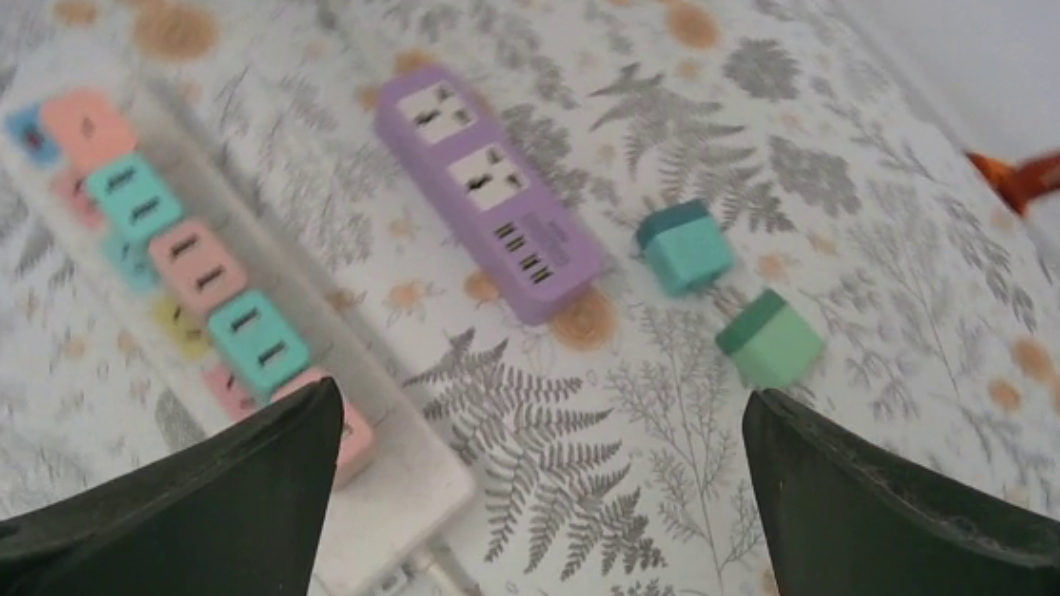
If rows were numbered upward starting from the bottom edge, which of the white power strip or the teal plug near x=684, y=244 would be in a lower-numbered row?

The white power strip

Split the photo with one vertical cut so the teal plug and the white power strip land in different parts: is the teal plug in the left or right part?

Right

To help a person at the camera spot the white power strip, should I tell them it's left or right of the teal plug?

Left

